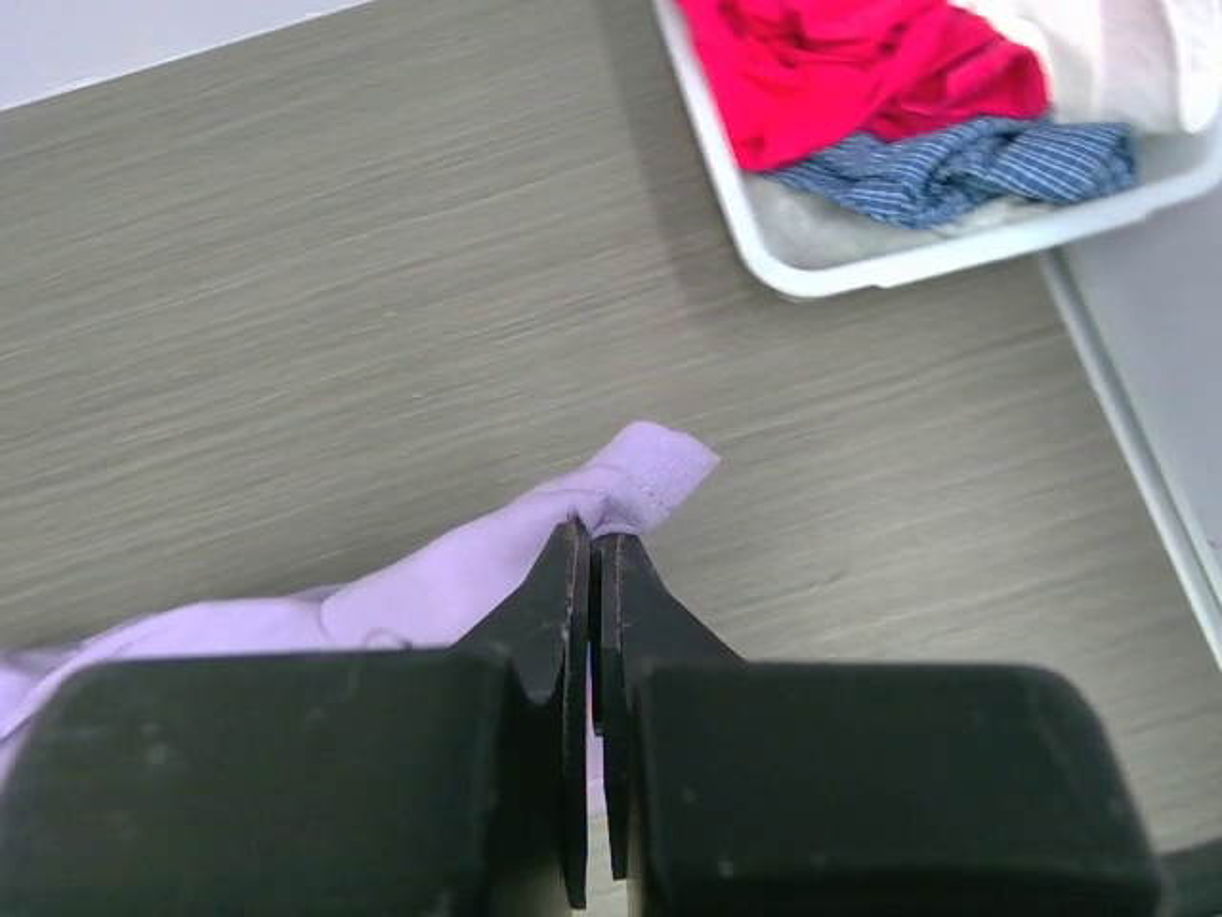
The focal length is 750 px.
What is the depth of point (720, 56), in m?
0.41
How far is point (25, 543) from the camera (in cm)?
49.6
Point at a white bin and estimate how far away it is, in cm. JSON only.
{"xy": [1180, 167], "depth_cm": 38.1}
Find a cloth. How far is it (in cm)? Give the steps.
Position in the image: (804, 75)
Edge pixels: (711, 85), (1045, 85)
Span in pixels = 1045 - 711 = 334 px
True span ≈ 16.8 cm
Distance = focal length × true span / span in pixels = 750 × 16.8 / 334 = 37.7 cm
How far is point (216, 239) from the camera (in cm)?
53.7
